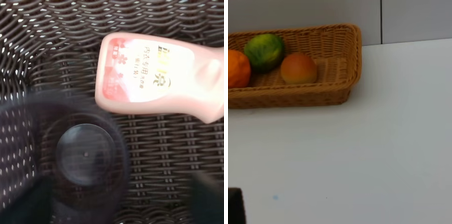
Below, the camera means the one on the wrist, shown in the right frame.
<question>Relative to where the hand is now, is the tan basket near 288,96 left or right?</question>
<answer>left</answer>
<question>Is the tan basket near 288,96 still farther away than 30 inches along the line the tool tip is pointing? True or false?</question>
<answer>false</answer>
